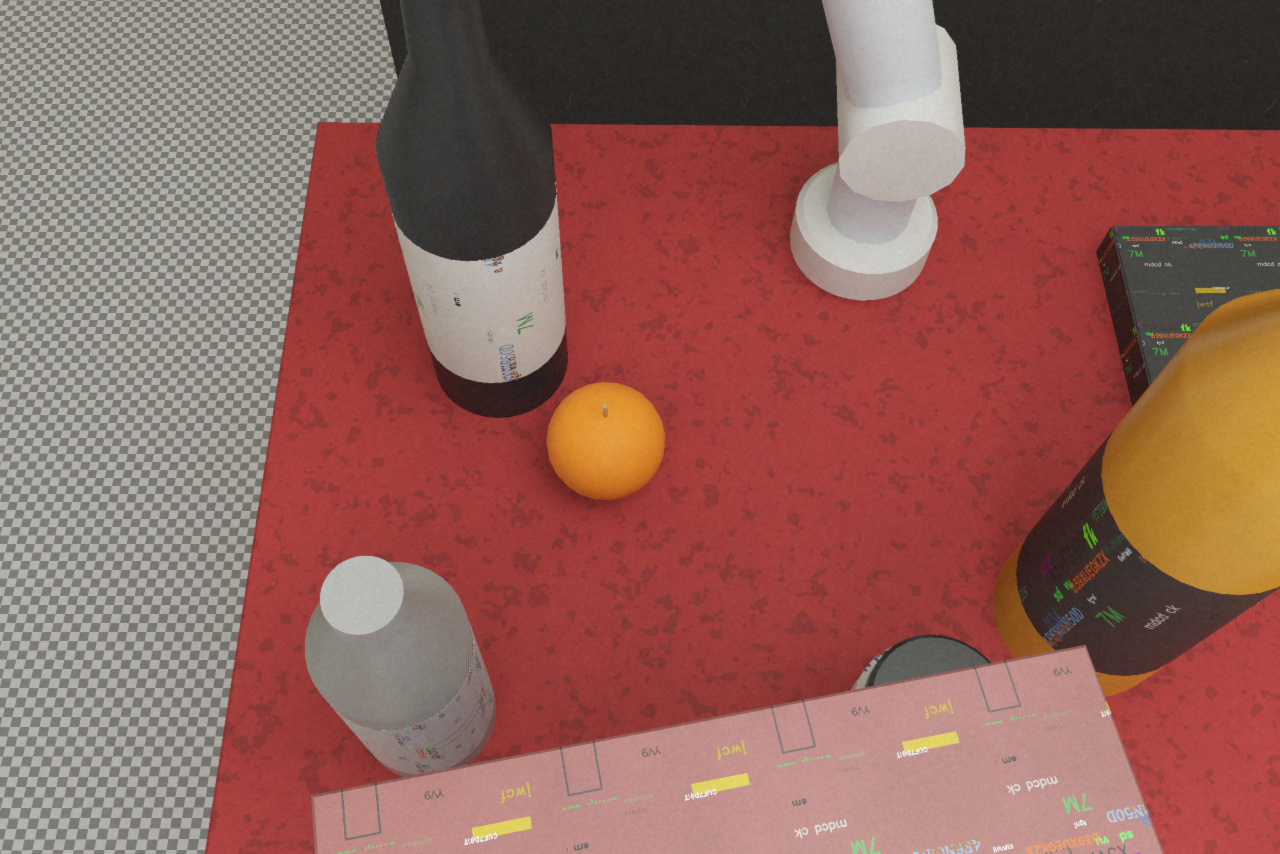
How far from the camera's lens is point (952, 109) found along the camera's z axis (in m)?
0.58

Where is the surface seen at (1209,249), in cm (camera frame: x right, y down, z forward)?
(33.1, -10.3, 69.1)

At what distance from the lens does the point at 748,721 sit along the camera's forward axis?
29.3cm

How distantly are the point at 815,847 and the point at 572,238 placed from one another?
1.618 ft

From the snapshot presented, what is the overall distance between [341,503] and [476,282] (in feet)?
0.54

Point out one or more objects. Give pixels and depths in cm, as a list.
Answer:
- bottle [401, 665]: 45.0 cm

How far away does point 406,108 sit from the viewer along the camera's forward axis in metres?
0.47

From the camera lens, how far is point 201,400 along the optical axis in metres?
1.47

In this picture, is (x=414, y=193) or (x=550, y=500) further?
(x=550, y=500)

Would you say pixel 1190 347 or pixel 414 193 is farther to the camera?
pixel 414 193

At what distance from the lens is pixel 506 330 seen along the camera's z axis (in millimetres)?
582

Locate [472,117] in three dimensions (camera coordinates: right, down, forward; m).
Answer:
(-0.066, -0.123, 0.471)

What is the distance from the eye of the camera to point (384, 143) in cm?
49.8

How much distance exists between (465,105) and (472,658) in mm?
223

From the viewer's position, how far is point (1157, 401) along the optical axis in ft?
1.42

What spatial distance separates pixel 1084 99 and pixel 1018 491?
61.2 cm

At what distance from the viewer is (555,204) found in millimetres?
545

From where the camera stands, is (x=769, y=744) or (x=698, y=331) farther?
(x=698, y=331)
